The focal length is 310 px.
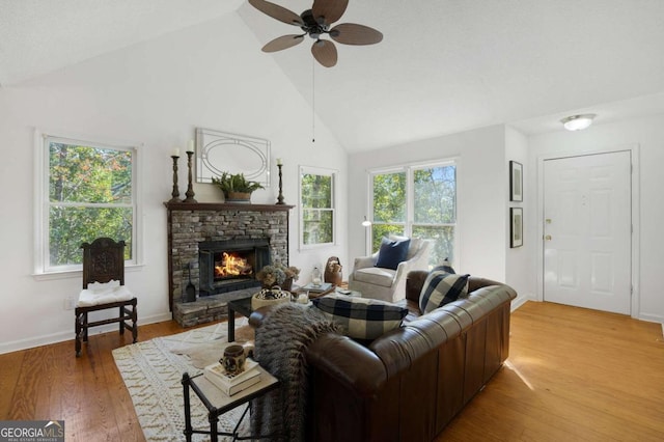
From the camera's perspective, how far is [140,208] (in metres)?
3.62

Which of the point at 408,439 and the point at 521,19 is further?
the point at 521,19

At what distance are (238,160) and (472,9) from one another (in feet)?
10.6

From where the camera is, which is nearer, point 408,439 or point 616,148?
point 408,439

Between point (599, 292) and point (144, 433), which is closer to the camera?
point (144, 433)

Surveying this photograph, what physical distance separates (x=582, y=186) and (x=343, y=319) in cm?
436

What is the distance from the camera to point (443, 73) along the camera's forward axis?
3652 mm

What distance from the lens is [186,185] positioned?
394cm

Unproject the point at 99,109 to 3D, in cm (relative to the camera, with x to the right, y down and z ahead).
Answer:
(-252, -121, 334)

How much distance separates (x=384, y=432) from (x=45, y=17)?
3267 mm

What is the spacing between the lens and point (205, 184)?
413 cm

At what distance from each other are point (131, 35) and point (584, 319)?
6.10 meters

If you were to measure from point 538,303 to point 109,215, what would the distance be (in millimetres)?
5791

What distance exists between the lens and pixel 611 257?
4.02 meters

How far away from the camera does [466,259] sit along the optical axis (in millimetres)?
4453

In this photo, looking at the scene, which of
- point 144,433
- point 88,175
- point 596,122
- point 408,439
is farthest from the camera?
point 596,122

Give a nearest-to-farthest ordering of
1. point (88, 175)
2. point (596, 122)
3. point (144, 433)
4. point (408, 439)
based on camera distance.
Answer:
point (408, 439) < point (144, 433) < point (88, 175) < point (596, 122)

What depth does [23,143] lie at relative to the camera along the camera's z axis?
2963 mm

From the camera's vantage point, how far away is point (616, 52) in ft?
9.37

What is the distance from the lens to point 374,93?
14.4 ft

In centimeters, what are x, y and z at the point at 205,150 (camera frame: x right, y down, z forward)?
(-166, -92, 406)

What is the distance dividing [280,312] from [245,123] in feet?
11.7

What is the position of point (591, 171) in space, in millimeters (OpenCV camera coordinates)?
(3489, -662, 4141)
